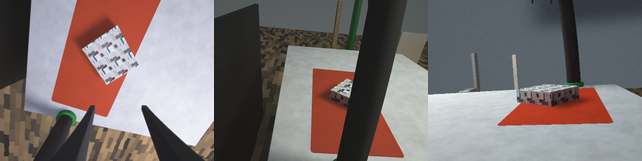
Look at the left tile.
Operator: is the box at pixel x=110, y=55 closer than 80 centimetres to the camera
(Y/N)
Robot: Y
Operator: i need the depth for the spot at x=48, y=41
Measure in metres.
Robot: 0.429
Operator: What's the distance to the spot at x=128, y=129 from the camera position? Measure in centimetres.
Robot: 57.2
